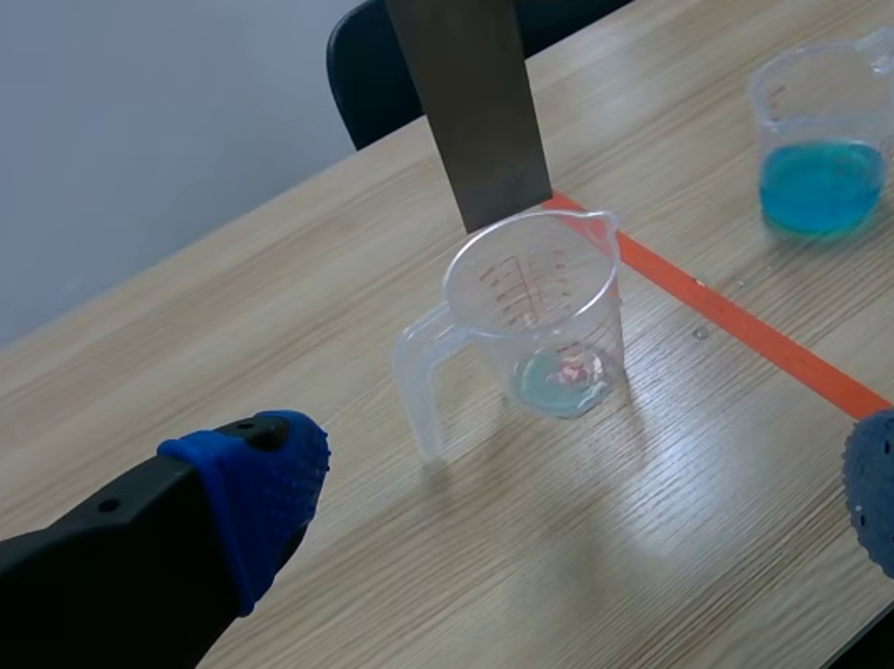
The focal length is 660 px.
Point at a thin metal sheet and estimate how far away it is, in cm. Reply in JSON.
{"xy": [460, 45], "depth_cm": 34.3}
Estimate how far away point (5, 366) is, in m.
0.56
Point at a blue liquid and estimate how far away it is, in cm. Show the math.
Position in the image: (819, 187)
Opposite edges: (761, 188), (881, 188)
Span in the image = 881 - 761 = 120 px
Actual span: about 7.2 cm
Distance = focal length * actual span / span in the image = 660 * 7.2 / 120 = 39.6 cm
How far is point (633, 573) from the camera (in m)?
0.32
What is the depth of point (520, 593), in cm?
32.6
